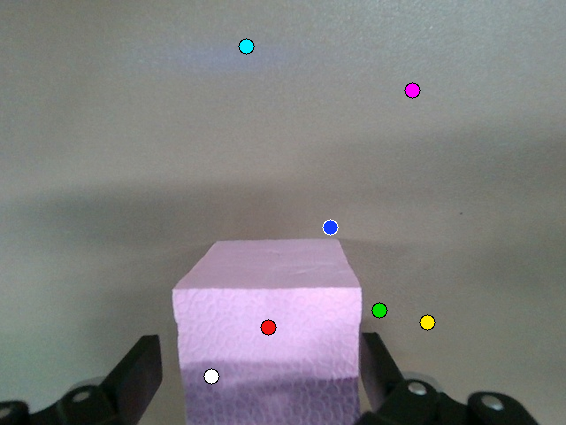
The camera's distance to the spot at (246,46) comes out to 137 millimetres.
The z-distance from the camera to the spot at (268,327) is 113 millimetres.
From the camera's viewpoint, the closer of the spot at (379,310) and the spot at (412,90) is the spot at (412,90).
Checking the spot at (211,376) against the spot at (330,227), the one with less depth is the spot at (211,376).
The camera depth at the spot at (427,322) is 175 millimetres.
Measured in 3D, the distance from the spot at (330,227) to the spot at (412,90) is 70 millimetres.
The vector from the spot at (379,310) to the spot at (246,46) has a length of 138 millimetres.
